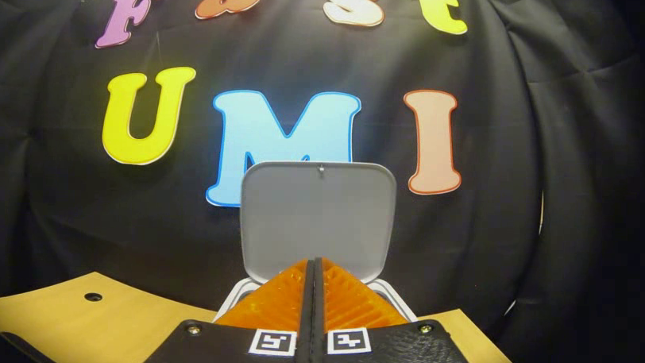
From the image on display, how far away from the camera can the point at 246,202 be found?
283mm

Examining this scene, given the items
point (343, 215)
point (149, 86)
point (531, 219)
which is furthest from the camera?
point (531, 219)

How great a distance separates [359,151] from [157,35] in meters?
0.69

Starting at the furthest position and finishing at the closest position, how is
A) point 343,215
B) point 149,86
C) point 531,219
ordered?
point 531,219 → point 149,86 → point 343,215

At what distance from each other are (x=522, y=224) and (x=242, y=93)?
87.9cm

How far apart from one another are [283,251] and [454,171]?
0.49m

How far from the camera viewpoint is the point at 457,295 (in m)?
0.59

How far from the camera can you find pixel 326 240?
12.05 inches

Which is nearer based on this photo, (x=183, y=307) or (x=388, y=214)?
(x=388, y=214)

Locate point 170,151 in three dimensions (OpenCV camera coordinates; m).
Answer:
(-0.363, -0.071, 0.522)

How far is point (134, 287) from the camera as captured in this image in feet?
1.75

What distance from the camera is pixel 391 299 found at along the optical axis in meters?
0.29

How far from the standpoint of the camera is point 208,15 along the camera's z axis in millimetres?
520

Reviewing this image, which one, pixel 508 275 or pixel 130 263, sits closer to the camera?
pixel 130 263

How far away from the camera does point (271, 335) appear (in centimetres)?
7.2

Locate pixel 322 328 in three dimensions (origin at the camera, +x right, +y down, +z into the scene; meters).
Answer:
(0.000, 0.065, 0.083)

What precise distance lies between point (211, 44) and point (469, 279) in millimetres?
1020

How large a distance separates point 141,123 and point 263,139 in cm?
33.6

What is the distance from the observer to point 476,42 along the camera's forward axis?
57.5cm

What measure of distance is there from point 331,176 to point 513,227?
0.64 m

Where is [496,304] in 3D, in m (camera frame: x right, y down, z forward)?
(0.564, 0.486, 0.589)

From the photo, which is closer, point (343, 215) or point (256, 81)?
point (343, 215)

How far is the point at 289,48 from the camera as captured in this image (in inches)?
21.35
